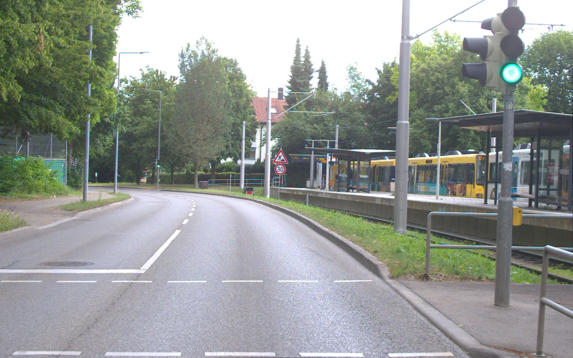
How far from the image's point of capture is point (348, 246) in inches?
765

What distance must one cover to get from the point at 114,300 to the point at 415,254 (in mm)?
6118

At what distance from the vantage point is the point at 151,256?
17862 millimetres

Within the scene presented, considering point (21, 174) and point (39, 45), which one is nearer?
point (39, 45)

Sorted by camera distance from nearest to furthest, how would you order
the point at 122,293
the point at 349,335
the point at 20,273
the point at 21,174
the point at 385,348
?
1. the point at 385,348
2. the point at 349,335
3. the point at 122,293
4. the point at 20,273
5. the point at 21,174

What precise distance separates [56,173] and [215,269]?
39.6 metres

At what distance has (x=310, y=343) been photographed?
9.08m

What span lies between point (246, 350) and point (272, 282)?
196 inches

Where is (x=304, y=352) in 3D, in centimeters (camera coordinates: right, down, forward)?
(17, 149, 869)

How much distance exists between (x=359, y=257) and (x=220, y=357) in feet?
30.7

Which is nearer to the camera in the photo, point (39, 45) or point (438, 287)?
point (438, 287)

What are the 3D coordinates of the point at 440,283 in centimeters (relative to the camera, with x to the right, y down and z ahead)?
(203, 140, 1331)

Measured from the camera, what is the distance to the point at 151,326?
9844 millimetres

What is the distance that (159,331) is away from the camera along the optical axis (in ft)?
31.8

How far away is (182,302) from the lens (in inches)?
459

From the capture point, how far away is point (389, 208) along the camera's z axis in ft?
173

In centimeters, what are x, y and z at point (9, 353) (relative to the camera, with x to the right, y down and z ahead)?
(-231, 148, 855)

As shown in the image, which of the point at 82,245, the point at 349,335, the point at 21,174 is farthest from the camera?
the point at 21,174

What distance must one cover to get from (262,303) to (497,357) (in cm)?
399

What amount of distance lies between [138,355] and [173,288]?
4735 millimetres

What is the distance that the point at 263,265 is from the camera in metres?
16.3

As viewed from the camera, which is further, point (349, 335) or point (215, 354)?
point (349, 335)

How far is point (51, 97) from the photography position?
32380 millimetres
